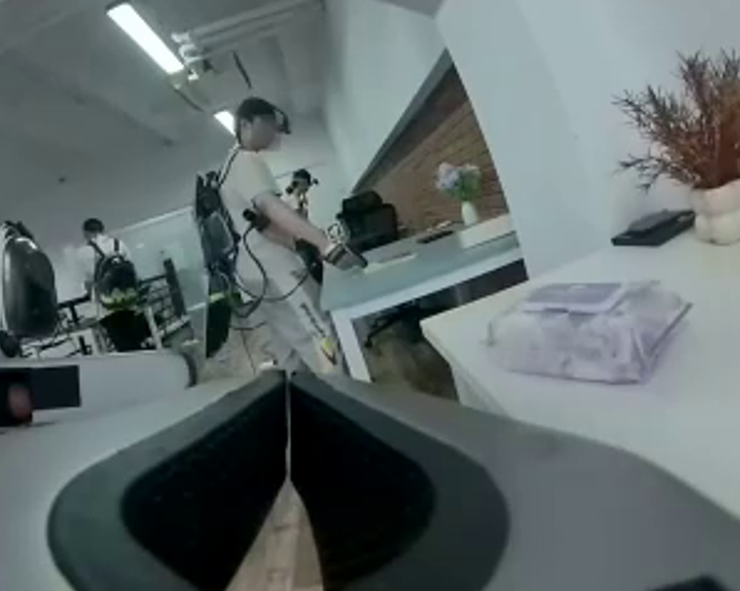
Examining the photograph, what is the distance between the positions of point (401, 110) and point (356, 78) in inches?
39.46

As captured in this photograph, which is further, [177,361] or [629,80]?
[629,80]

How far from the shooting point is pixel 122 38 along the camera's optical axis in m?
2.313

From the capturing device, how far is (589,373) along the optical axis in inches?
13.02

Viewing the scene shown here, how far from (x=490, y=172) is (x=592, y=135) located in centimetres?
90.8

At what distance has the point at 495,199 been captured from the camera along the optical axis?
1.591 metres

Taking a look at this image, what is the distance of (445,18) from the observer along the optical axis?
0.910m

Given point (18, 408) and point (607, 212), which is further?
point (607, 212)

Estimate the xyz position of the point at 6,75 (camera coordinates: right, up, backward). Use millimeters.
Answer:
(-3268, 1830, -2000)

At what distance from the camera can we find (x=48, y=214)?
372.4 cm

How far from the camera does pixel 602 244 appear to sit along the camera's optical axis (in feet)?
2.398

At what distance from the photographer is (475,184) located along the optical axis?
1565 millimetres

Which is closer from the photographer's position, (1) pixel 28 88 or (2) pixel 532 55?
(2) pixel 532 55

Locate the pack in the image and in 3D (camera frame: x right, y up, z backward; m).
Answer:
(587, 329), at (0.188, -0.035, -0.324)

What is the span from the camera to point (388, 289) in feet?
3.898

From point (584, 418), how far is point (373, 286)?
1.012 meters

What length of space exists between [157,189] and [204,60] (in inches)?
74.88

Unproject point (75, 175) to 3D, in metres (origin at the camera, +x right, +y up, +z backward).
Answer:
(-3.979, 1.473, -3.927)
